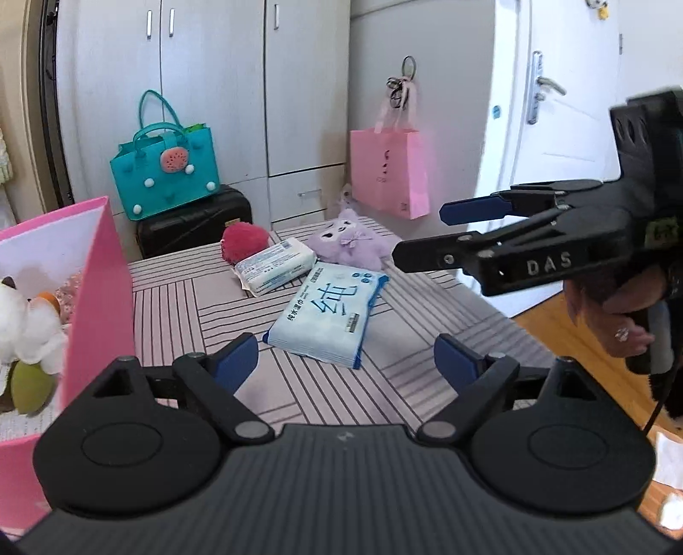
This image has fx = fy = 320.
Please give distance of the spot at (350,94) from the spot at (309,120). I need it in m. Tell me briefly. Answer: Roughly 0.210 meters in a straight line.
Please give distance of the spot at (211,188) from the spot at (233,311). I need it in m. Tell me briefly. Answer: Roughly 0.670 meters in a straight line.
Please give distance of the spot at (527,125) from the spot at (328,148). I need it in m. Tell me briefly. Answer: Roughly 0.753 meters in a straight line.
Please report the distance between the lens and the spot at (527,125). I need it in m. Answer in a sentence. Answer: That's 0.725 meters.
camera-to-spot at (350,94) minus camera-to-spot at (211,188)? I need it in m. Answer in a sentence. Answer: My estimate is 0.295 meters.
Which one's nearer, the spot at (309,120) or the spot at (233,311)? Answer in a sentence. Answer: The spot at (233,311) is closer.
Report the depth value at the spot at (325,135). I need it in m. Answer in a sentence. Answer: The camera is 1.167 meters from the spot at (325,135).
How far from the camera would you say the spot at (328,148) is? I need it in m. Tell me briefly. Answer: Estimated at 1.207 meters.
